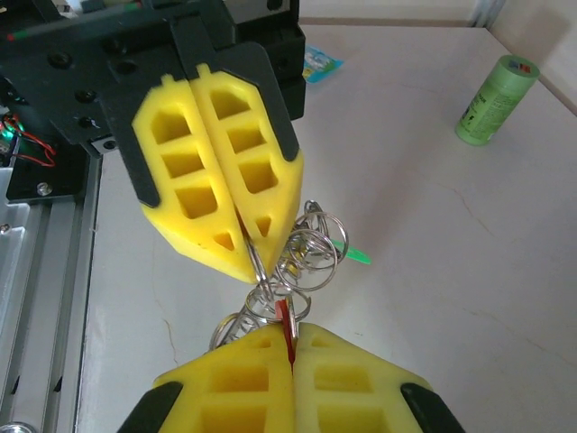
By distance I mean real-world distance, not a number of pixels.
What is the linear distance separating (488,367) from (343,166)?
0.837ft

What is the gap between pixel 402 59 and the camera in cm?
60.1

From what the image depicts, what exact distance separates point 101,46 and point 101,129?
37mm

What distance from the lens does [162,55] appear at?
0.113 metres

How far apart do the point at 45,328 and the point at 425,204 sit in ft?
1.301

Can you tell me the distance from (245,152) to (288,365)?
62 millimetres

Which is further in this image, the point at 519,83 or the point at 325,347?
the point at 519,83

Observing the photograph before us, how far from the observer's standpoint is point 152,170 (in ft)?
0.332

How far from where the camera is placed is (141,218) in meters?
0.358

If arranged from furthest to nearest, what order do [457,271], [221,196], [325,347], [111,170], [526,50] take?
1. [526,50]
2. [111,170]
3. [457,271]
4. [221,196]
5. [325,347]

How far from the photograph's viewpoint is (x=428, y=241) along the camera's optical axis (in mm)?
383

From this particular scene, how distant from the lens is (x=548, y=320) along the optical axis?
34.4 centimetres

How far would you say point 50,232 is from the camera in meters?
0.338

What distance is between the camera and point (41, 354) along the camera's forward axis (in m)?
0.276

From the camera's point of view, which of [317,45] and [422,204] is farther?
[317,45]

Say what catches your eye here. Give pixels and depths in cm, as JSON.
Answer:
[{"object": "green tag", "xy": [351, 252], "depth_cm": 36.1}]

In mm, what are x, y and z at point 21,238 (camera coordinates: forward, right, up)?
(328, -249, -21)

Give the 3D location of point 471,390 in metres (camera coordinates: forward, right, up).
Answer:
(0.297, 0.157, -0.147)
